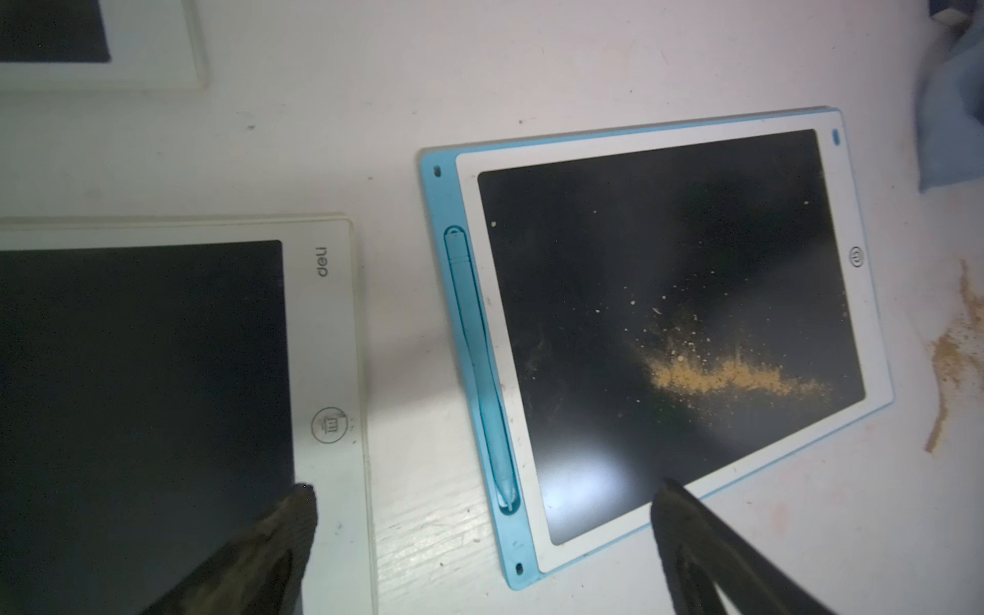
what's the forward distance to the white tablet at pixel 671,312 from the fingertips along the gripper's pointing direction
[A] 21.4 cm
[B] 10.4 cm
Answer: [B]
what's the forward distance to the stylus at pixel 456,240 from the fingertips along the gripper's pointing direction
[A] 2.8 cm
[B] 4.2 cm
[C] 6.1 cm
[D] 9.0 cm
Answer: [D]
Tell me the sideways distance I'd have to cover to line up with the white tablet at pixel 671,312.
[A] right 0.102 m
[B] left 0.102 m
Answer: [A]
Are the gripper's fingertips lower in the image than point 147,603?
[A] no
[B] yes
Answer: [A]
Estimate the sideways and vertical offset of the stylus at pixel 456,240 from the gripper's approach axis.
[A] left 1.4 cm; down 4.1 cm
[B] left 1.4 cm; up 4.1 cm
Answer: [B]
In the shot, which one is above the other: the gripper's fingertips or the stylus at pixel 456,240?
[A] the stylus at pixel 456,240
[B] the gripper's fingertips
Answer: [A]
